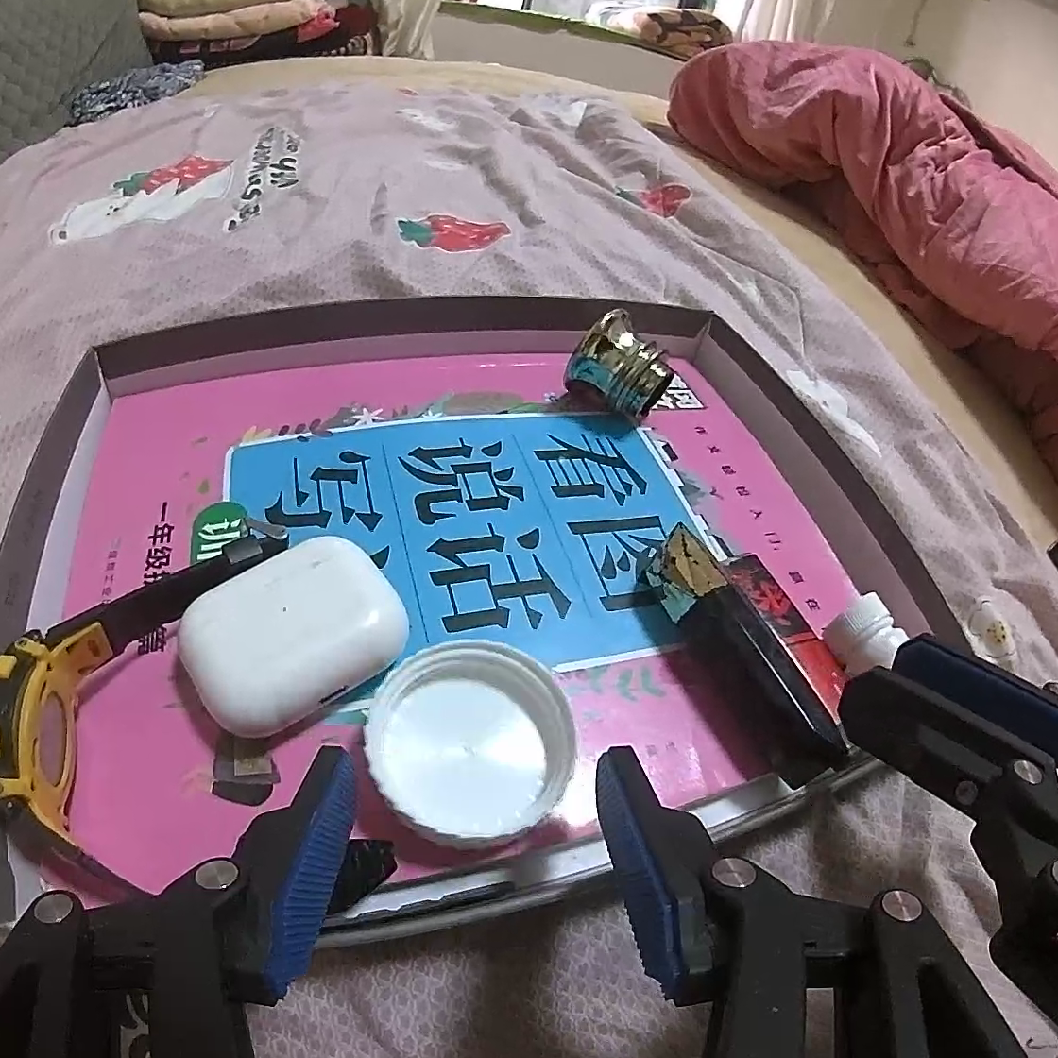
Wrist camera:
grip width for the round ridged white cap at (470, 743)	51 mm
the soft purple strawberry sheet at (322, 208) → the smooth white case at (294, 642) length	335 mm
